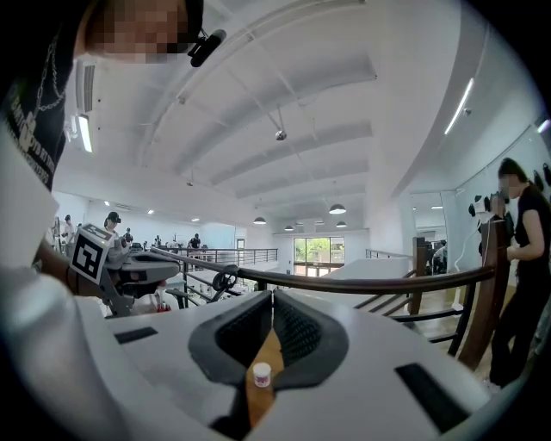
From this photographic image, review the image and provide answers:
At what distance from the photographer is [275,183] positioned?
4947mm

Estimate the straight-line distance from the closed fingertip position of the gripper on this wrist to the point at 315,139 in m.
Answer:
3.549

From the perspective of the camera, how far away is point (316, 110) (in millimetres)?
2001

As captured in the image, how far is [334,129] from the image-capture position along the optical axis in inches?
96.32

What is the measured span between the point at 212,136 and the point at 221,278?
10.591 feet

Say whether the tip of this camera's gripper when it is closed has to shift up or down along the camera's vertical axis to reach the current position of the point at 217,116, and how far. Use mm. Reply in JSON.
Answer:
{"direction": "up", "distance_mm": 2238}

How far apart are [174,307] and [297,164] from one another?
4.602 metres

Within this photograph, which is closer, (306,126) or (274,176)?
(306,126)

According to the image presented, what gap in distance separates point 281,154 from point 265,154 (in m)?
0.480

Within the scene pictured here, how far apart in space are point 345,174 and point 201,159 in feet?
15.184

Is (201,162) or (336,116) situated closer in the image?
(336,116)

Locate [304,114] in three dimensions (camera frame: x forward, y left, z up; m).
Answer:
(1.994, -0.555, 2.108)

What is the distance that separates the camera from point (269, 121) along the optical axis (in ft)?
7.653

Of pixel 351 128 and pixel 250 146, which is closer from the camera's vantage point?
pixel 351 128

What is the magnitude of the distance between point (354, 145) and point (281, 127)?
77.72 inches

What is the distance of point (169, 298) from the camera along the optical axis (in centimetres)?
181.8

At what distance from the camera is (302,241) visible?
258.23 inches

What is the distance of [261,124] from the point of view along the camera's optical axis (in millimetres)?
2399

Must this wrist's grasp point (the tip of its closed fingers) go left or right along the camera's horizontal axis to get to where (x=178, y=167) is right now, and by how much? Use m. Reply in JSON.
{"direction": "left", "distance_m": 3.169}

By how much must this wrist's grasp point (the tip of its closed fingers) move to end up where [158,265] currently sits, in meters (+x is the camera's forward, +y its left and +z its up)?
(0.073, 0.197, -0.018)

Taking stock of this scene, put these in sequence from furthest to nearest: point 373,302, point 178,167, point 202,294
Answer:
point 178,167 > point 373,302 > point 202,294

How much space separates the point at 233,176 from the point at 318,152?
280.8 cm

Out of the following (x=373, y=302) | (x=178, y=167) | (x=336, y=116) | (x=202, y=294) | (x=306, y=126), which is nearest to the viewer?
(x=202, y=294)

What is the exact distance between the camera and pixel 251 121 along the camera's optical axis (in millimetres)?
2115

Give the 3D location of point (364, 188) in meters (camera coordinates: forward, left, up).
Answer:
(4.566, -3.625, 1.513)

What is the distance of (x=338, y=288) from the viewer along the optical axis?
2.115 ft

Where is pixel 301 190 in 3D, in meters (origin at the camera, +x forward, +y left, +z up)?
(5.191, -1.101, 1.428)
